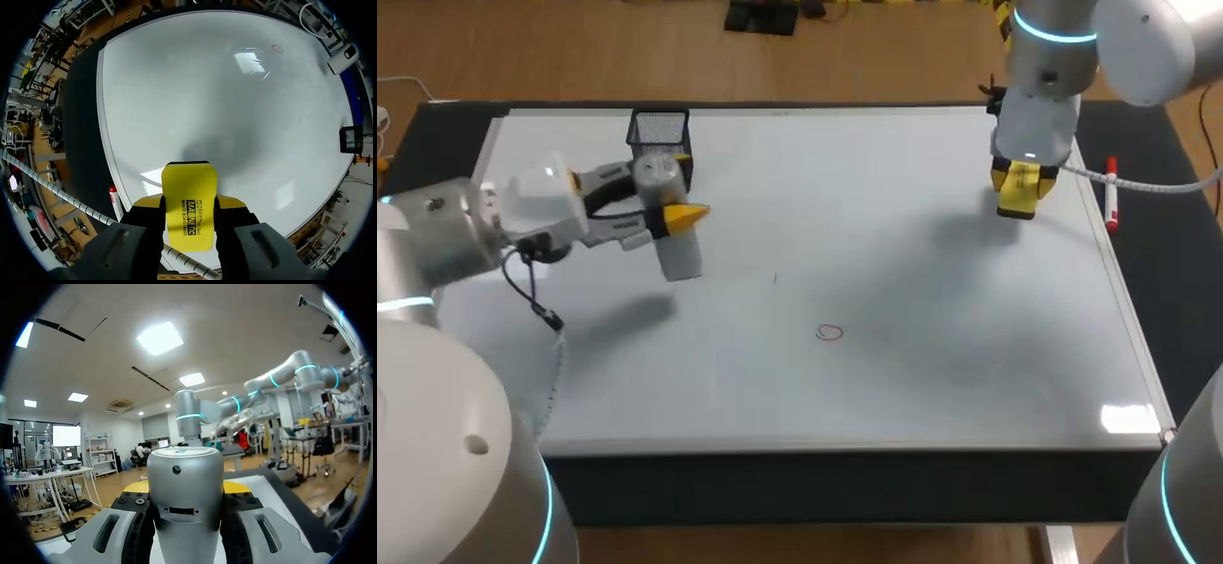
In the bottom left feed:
> whether the spot at column 167, row 437 is farther from the viewer than the probe seen at column 185, row 500
yes
> whether the spot at column 221, row 446 is farther from the viewer than the spot at column 233, row 454
yes
> whether the spot at column 123, row 432 is farther from the viewer than the spot at column 134, row 329
yes
> whether the spot at column 92, row 418 is farther from the viewer than the spot at column 93, row 383
yes
